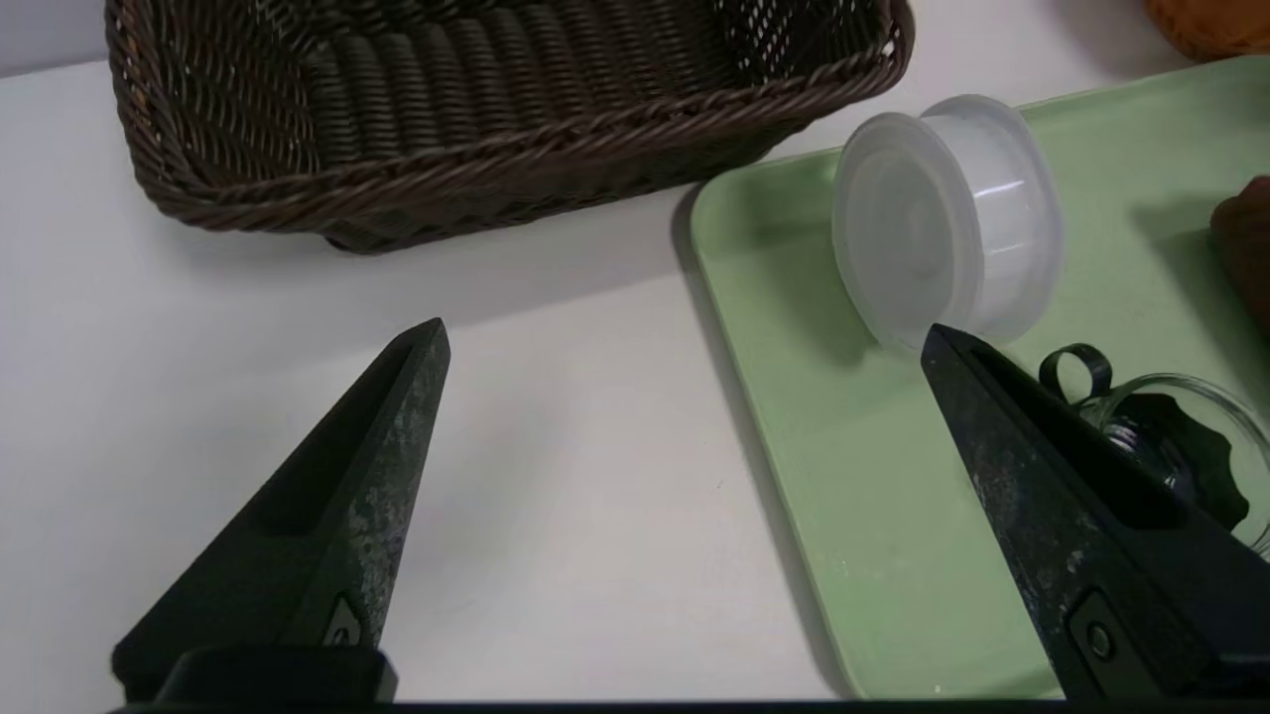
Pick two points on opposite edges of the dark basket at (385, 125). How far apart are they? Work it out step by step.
Actual size ~ 25.6 cm
Opposite edges: (124, 126), (805, 126)
Size in pixels = 805 - 124 = 681 px
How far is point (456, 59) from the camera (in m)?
0.350
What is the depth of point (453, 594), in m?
0.272
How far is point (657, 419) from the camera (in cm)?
30.1
